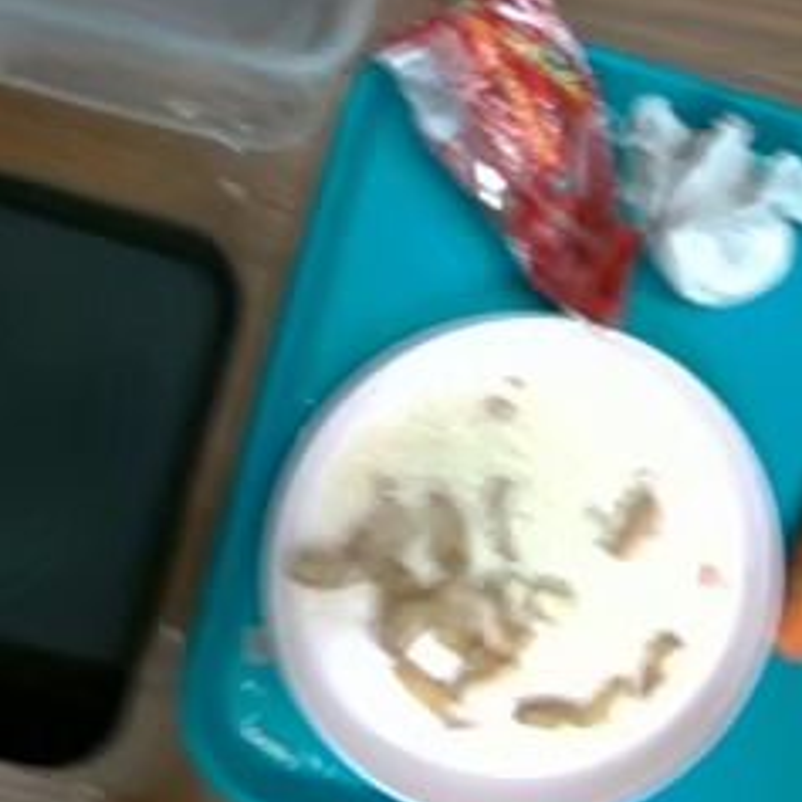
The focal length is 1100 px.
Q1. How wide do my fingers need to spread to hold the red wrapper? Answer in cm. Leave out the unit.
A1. 5.6

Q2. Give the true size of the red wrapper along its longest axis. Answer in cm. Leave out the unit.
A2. 11.3

